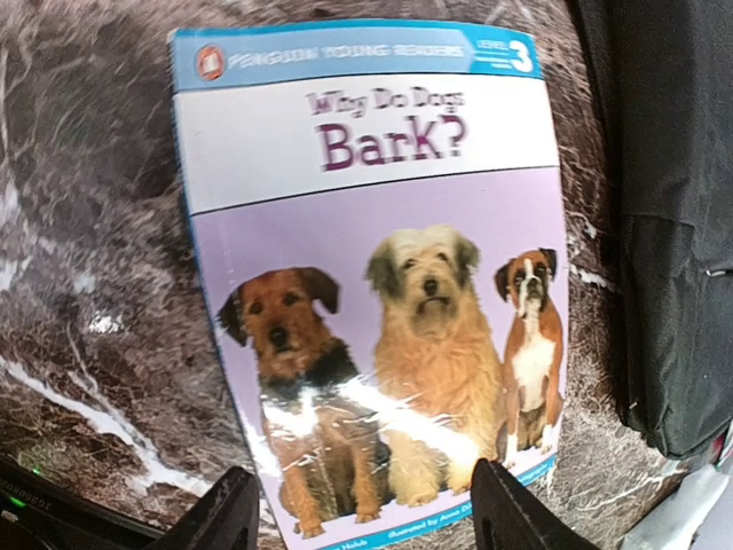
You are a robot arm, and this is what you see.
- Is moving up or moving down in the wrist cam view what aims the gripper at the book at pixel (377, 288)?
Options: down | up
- up
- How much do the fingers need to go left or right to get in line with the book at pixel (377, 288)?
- right by 0.5 cm
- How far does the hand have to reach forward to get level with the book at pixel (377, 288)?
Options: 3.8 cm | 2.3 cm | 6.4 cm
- 6.4 cm
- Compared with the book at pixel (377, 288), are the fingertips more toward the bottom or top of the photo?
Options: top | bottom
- bottom
